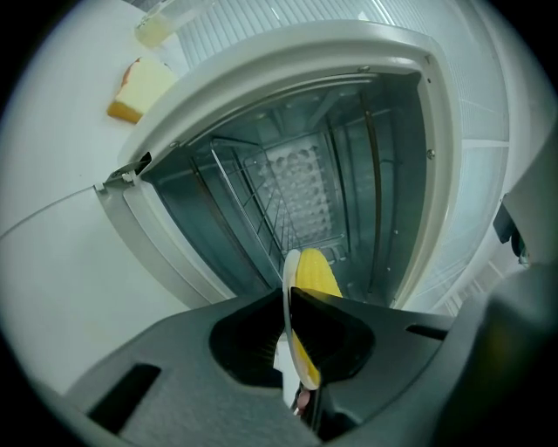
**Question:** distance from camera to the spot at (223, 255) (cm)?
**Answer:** 16.4 cm

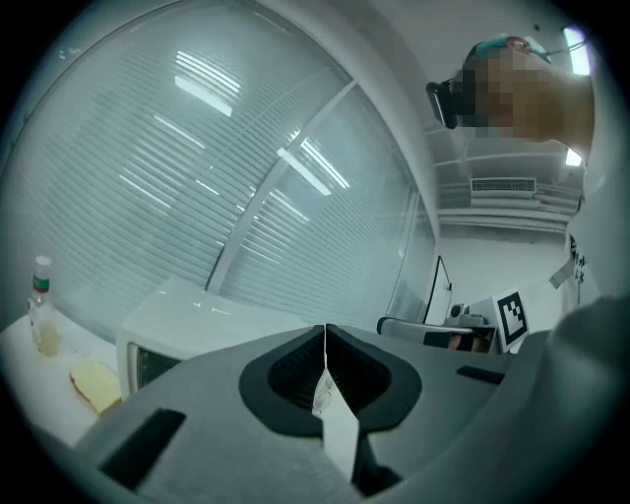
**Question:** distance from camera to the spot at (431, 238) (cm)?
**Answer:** 167.0 cm

